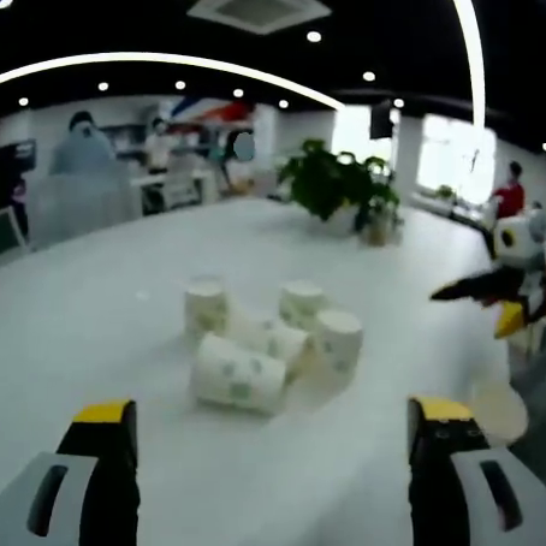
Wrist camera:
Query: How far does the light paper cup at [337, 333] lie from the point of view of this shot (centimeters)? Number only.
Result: 23.9
